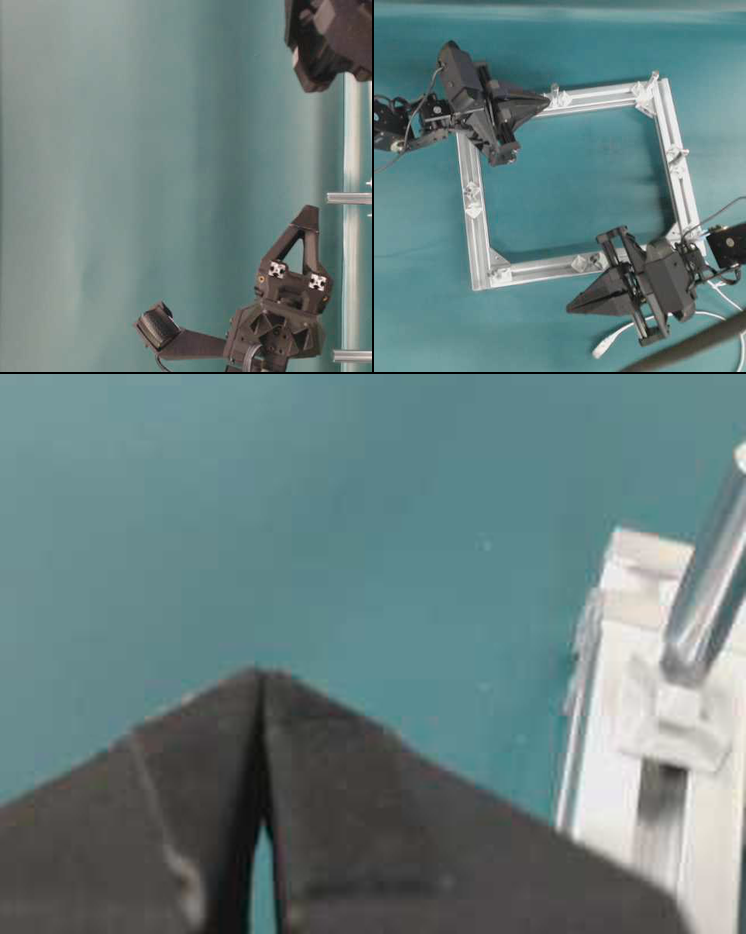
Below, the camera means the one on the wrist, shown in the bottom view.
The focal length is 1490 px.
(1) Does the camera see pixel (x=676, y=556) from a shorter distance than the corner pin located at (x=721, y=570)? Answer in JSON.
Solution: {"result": false}
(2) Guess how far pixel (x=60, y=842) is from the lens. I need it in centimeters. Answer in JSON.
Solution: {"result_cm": 9.2}
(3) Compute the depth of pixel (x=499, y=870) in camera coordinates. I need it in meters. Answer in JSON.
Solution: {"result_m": 0.091}
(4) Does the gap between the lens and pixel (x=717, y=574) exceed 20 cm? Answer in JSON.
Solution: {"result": true}
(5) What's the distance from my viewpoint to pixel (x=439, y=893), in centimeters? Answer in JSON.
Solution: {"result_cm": 8.7}
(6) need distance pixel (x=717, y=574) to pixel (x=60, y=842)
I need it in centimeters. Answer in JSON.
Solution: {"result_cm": 19.1}
